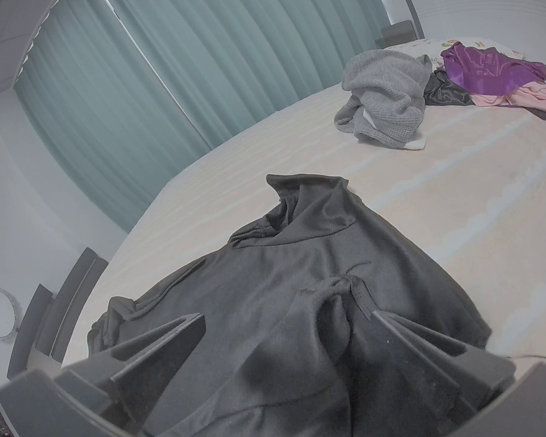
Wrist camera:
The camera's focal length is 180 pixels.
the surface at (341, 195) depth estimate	0.167 meters
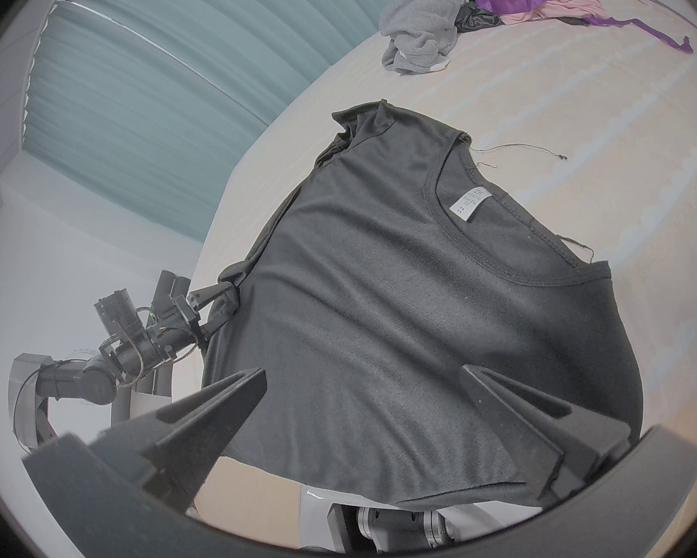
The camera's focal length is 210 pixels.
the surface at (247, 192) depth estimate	0.649 meters
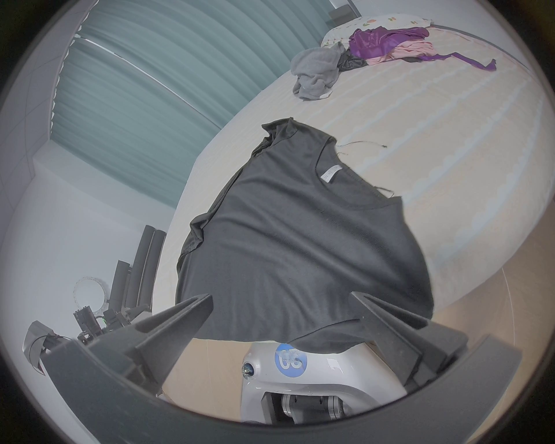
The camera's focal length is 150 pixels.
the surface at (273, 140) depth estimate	0.372 meters
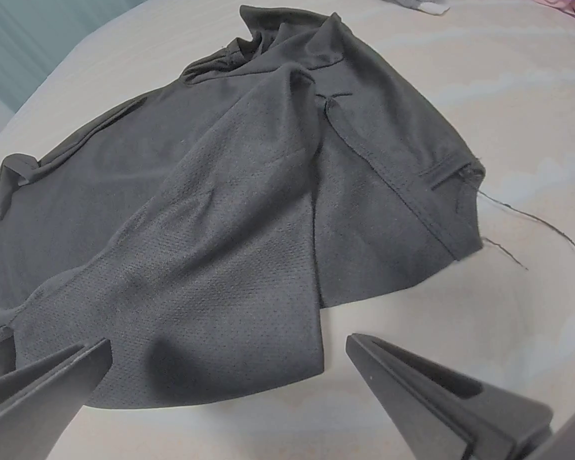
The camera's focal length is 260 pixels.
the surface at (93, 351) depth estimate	0.069 meters
